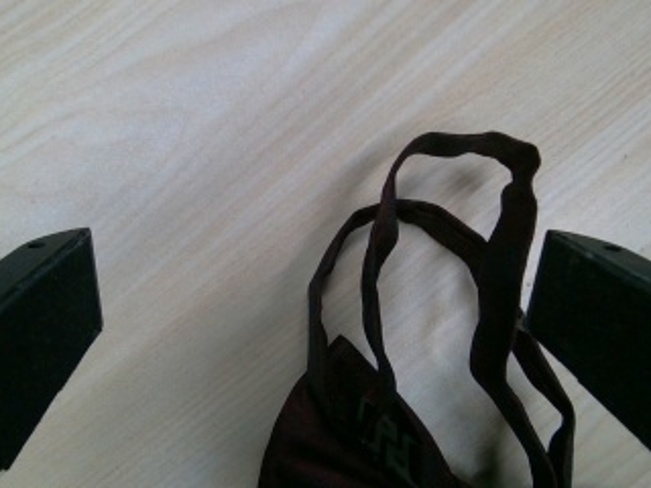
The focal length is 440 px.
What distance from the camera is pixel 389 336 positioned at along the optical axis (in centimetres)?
14.3

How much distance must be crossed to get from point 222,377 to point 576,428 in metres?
0.114

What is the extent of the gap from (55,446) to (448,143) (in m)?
0.152

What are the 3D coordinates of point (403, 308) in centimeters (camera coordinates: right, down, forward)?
(2.5, 2.1, 14.5)

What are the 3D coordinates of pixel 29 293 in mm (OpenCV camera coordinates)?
(-46, 8, 65)

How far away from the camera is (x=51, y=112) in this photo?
0.134 meters

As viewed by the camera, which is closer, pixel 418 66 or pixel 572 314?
pixel 572 314

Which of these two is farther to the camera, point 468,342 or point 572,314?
point 468,342

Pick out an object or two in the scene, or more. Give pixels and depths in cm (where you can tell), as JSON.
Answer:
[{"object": "bow tie", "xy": [381, 428]}, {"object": "strap", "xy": [503, 253], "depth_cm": 12.9}]

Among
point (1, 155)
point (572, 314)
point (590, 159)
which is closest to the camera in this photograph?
point (572, 314)

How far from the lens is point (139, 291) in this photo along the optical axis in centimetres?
13.4

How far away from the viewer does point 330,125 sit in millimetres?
146

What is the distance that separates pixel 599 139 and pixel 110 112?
16.3 cm

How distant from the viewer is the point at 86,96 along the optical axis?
13.6 cm

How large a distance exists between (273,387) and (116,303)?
0.182 feet

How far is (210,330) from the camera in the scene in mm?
136

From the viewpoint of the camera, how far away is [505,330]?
0.127 meters

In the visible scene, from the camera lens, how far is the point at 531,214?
136 mm
